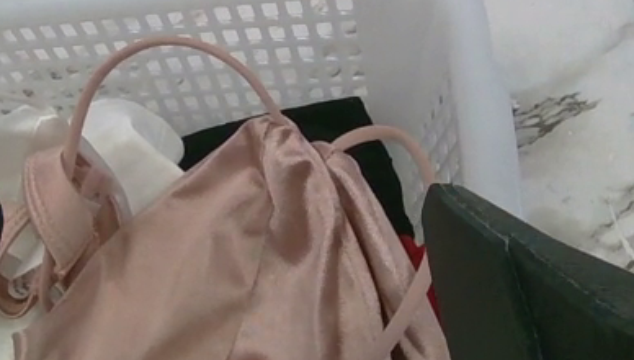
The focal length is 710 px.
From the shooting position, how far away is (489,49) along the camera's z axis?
25.4 centimetres

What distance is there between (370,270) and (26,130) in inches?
4.76

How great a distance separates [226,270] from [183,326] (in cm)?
2.2

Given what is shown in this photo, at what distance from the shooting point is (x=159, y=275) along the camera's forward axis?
0.238 metres

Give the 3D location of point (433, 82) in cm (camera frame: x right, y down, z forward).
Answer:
(4.5, -3.9, 28.3)

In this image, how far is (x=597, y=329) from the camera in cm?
8.4

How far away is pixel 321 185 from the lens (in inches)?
9.04

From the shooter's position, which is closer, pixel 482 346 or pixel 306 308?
pixel 482 346

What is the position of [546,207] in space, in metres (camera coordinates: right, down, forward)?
(0.104, 0.011, 0.338)

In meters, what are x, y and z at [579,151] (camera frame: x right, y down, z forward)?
(0.121, -0.014, 0.343)

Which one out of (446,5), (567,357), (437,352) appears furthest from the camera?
(446,5)

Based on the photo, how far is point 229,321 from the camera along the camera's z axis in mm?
235

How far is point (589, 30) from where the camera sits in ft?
1.188

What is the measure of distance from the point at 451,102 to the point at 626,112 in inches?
5.07

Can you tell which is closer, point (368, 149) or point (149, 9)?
point (149, 9)

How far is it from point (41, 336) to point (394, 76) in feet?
0.579

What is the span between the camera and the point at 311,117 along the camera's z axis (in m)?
0.339

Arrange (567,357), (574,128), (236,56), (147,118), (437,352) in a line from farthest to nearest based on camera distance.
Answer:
1. (574,128)
2. (236,56)
3. (147,118)
4. (437,352)
5. (567,357)

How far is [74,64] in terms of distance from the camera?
0.325 meters

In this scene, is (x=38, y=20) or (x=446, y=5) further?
(x=38, y=20)

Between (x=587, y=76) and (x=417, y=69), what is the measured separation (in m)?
0.108

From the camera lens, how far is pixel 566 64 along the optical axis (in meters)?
0.358

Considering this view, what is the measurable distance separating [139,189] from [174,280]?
0.048 meters
